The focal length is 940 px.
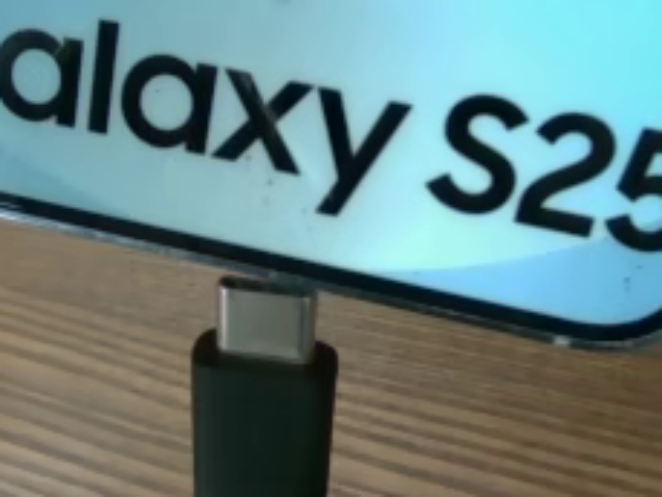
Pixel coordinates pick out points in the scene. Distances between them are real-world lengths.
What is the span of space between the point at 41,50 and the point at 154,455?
0.246 m

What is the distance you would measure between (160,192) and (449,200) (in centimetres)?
2.2

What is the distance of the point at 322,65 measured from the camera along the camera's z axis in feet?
0.225

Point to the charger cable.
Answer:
(267,455)

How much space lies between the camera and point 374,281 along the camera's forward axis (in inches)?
2.86

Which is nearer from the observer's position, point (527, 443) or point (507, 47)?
point (507, 47)

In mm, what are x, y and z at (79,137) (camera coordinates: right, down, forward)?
(-20, -9, 73)

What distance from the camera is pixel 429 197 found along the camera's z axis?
7.0cm

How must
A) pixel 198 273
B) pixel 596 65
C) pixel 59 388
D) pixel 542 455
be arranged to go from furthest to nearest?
1. pixel 59 388
2. pixel 198 273
3. pixel 542 455
4. pixel 596 65

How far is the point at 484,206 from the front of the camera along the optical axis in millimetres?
70

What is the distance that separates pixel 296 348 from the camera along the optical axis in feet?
0.269

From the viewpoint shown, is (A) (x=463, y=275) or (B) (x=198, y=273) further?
(B) (x=198, y=273)

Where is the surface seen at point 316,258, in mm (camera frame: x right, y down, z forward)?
(-1, 1, 73)

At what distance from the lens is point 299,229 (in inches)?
2.85

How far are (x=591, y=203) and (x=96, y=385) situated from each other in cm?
26.1

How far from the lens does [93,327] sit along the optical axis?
0.999 feet

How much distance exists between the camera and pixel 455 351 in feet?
0.858
